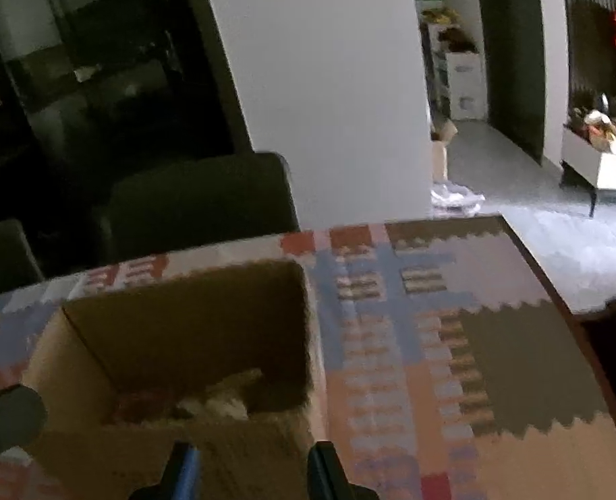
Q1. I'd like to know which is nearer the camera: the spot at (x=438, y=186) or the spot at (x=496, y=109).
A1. The spot at (x=438, y=186).

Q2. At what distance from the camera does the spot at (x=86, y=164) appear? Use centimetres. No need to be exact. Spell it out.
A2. One hundred forty-six centimetres.

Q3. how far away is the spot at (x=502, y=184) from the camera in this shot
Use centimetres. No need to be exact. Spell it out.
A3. Two hundred twenty-eight centimetres.

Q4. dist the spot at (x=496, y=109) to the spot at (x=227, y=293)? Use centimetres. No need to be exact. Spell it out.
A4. Three hundred forty centimetres.

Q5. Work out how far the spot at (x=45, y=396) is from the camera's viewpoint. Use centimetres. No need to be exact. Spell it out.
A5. Twenty-eight centimetres.

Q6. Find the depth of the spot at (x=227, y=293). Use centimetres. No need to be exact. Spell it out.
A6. Thirty-four centimetres.

